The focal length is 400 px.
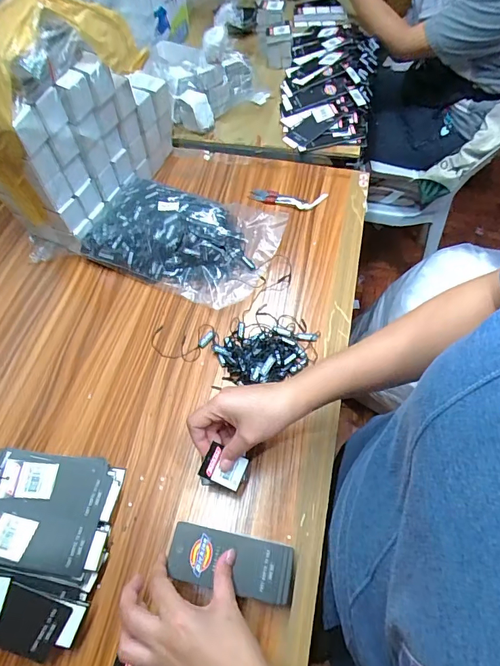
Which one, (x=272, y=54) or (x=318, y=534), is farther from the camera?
(x=272, y=54)

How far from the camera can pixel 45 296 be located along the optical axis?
23.35 inches

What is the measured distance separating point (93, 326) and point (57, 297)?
0.077m

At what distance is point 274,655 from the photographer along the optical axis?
0.384 m

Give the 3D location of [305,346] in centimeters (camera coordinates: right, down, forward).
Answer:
(7.5, 1.8, 54.8)

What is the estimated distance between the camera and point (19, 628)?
365 millimetres

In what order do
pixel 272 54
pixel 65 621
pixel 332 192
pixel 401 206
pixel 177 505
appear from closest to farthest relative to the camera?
pixel 65 621 < pixel 177 505 < pixel 332 192 < pixel 272 54 < pixel 401 206

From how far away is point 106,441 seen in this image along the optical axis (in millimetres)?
490

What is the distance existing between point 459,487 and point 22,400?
1.692 feet

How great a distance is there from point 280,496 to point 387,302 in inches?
36.43

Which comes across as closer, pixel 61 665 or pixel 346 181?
pixel 61 665

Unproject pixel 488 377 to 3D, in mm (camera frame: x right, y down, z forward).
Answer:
(119, 22, 201)

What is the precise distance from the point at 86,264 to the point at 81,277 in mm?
26

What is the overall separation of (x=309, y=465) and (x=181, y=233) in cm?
36.5

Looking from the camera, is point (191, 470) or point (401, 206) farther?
point (401, 206)

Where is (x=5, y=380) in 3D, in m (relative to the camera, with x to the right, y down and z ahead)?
(-0.329, 0.063, 0.540)

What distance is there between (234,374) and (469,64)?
0.969 meters

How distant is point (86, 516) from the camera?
0.422 m

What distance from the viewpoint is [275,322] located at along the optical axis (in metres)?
0.567

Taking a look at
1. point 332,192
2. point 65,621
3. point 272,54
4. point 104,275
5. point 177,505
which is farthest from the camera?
point 272,54

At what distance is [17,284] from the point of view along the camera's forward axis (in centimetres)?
61.1

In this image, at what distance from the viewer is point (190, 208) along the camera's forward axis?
23.65 inches

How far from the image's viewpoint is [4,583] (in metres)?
0.368
